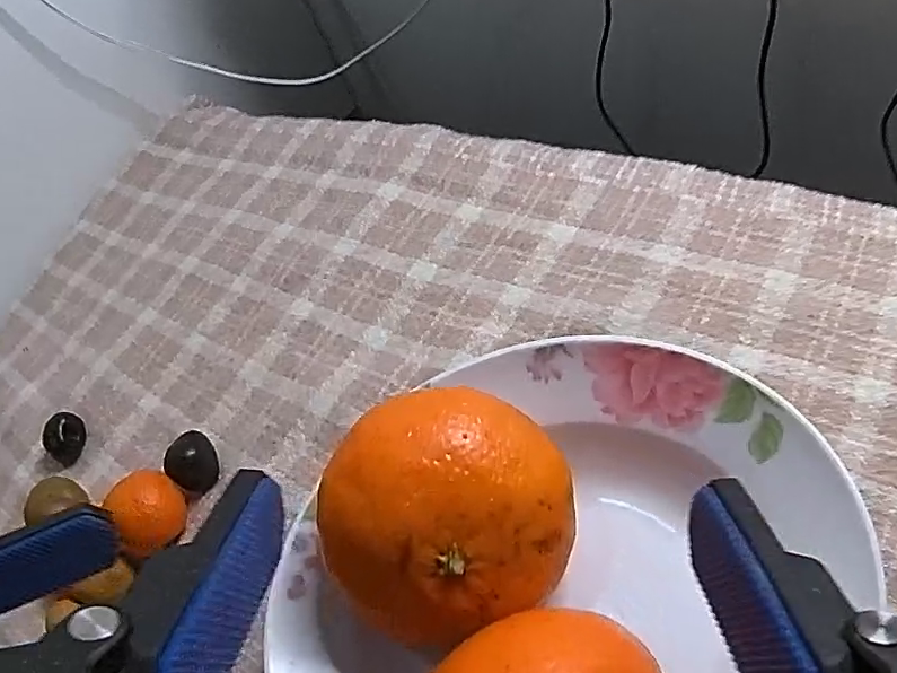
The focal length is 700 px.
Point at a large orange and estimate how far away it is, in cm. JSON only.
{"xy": [448, 507], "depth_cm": 16.6}
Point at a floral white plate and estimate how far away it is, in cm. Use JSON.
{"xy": [648, 420], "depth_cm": 21.3}
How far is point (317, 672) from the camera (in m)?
0.187
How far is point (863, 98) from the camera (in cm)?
34.8
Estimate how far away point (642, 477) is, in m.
0.212
